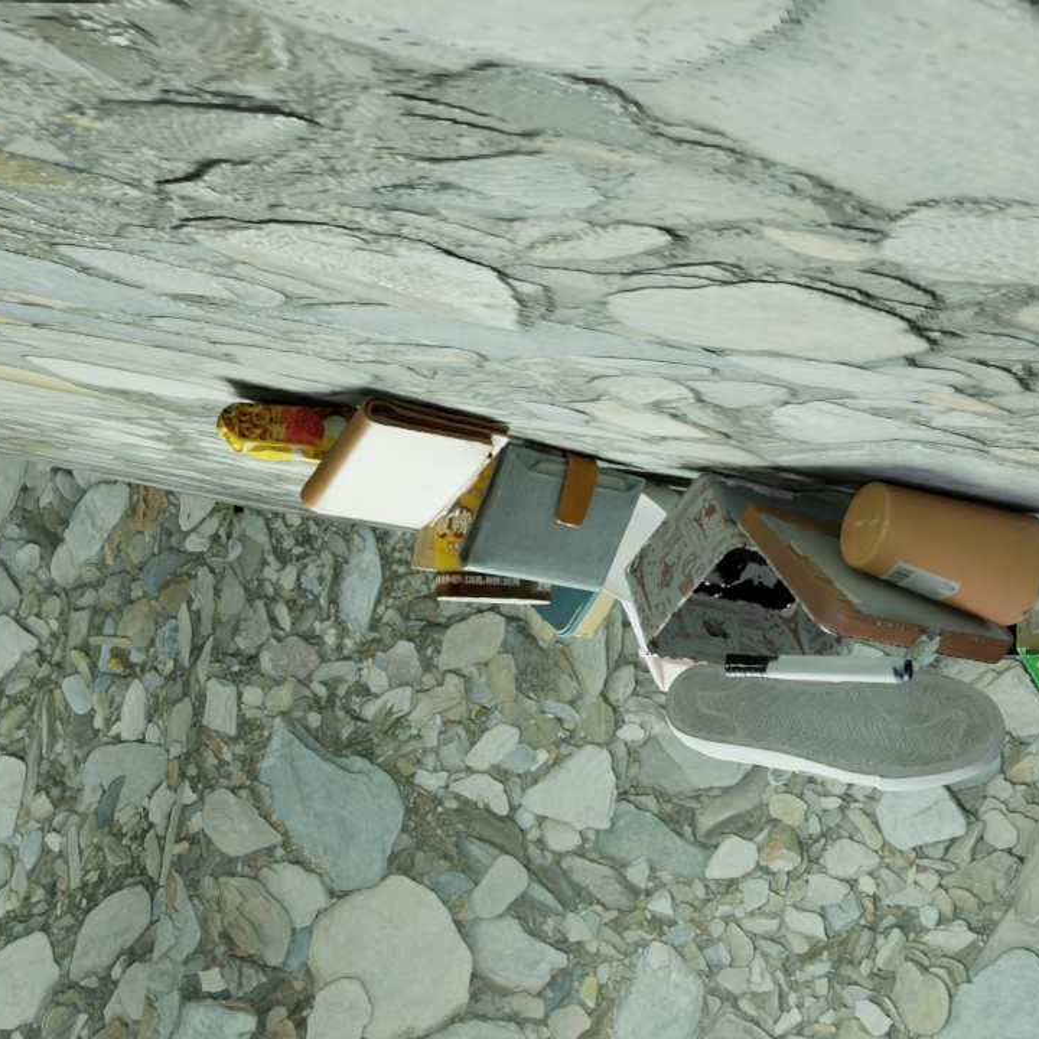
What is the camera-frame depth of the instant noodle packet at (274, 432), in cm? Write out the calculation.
Opposite edges: (216, 422), (343, 432)
Real span across the line of sight ≈ 9.4 cm
Span in pixels = √((343 - 216)² + (432 - 422)²) = 127 px
Focal length ≈ 1320 px
Depth = focal length × real span / span in pixels = 1320 × 9.4 / 127 = 97.7 cm
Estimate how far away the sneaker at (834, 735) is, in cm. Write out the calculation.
Opposite edges: (667, 718), (1006, 729)
Real span across the line of sight ≈ 24.8 cm
Span in pixels = √((1006 - 667)² + (729 - 718)²) = 339 px
Depth = focal length × real span / span in pixels = 1320 × 24.8 / 339 = 96.6 cm
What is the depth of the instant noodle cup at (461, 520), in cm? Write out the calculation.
Opposite edges: (491, 463), (491, 603)
Real span across the line of sight ≈ 11.4 cm
Span in pixels = 603 - 463 = 140 px
Depth = focal length × real span / span in pixels = 1320 × 11.4 / 140 = 107.5 cm
